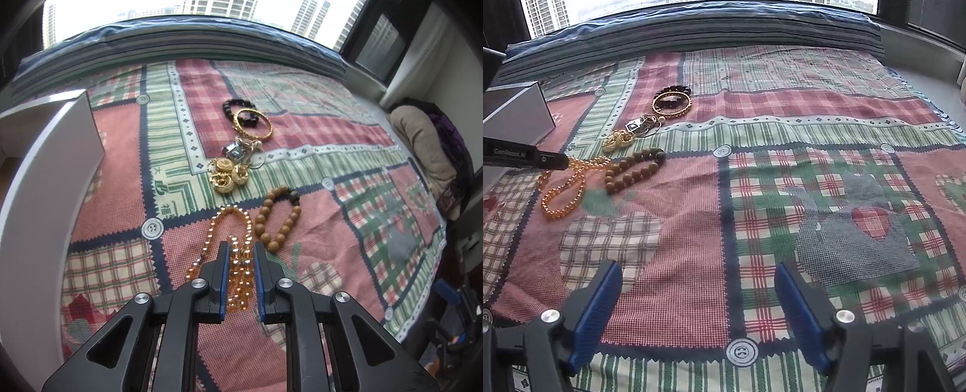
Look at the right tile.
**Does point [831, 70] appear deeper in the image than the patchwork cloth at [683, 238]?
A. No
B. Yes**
B. Yes

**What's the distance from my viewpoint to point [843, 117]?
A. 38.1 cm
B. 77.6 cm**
A. 38.1 cm

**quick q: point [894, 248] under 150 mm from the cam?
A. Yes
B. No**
B. No

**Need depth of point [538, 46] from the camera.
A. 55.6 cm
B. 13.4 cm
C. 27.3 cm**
A. 55.6 cm

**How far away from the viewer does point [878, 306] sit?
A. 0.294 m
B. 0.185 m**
B. 0.185 m

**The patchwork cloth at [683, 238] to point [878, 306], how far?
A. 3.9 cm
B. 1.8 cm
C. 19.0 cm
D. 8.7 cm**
C. 19.0 cm

